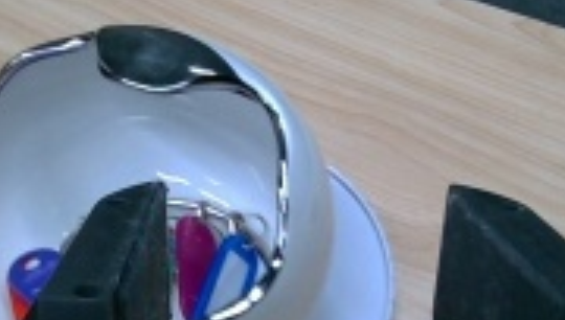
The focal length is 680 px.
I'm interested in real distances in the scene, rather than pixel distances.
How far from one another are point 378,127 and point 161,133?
0.125 metres

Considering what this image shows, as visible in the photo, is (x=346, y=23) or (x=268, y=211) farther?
(x=346, y=23)

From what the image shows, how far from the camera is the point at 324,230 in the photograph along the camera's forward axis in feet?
0.669

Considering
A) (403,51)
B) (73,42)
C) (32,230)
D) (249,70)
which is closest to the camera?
(249,70)

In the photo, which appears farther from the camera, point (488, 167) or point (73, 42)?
point (488, 167)

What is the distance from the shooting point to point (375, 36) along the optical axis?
0.397m

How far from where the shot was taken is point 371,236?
0.283m

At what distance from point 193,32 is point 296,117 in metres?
0.218

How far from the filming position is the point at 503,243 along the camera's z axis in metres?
0.087

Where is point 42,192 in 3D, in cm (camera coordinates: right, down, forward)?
(-9.3, 1.3, 25.9)

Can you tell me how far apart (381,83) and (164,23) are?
140 mm

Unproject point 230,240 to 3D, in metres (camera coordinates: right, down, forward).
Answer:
(-0.019, 0.030, 0.254)

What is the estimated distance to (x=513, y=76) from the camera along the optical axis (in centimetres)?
36.5

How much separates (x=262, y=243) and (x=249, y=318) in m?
0.084

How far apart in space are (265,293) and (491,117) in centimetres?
20.7

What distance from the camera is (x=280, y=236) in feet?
0.599

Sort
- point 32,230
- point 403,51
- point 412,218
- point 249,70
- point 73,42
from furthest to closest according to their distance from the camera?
point 403,51, point 412,218, point 32,230, point 73,42, point 249,70

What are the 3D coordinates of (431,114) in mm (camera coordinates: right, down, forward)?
(75, -22, 350)

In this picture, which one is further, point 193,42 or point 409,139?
point 409,139

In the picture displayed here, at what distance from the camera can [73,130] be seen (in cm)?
25.9

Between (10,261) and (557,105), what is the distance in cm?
26.6

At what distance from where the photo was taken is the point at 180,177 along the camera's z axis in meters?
0.269

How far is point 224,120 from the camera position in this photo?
25.0 centimetres
